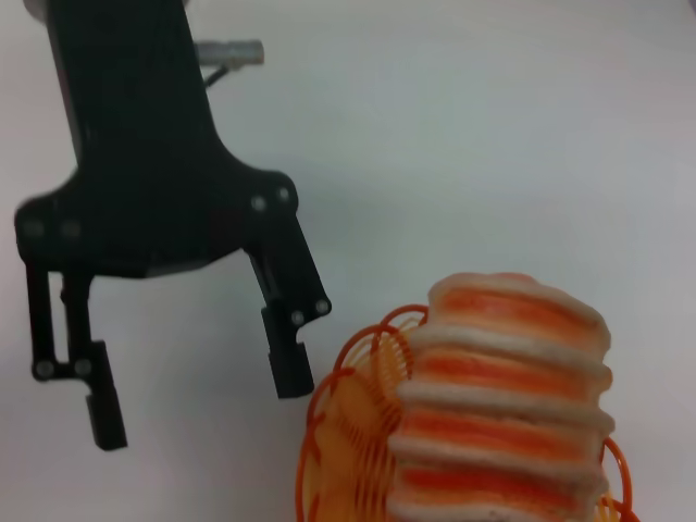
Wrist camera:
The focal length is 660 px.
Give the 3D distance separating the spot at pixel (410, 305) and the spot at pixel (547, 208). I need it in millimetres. I'd say 128 millimetres.
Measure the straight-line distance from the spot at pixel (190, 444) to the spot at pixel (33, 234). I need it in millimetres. I get 161 millimetres.
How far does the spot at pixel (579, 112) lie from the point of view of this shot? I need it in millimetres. Roughly 490 millimetres from the viewpoint.
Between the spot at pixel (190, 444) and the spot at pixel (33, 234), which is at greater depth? That would be the spot at pixel (190, 444).
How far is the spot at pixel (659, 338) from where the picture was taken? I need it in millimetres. I'd say 375 millimetres.
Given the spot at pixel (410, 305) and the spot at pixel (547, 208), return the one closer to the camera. Going with the spot at pixel (410, 305).
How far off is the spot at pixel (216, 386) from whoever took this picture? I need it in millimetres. The spot at pixel (216, 386) sits about 317 millimetres away.
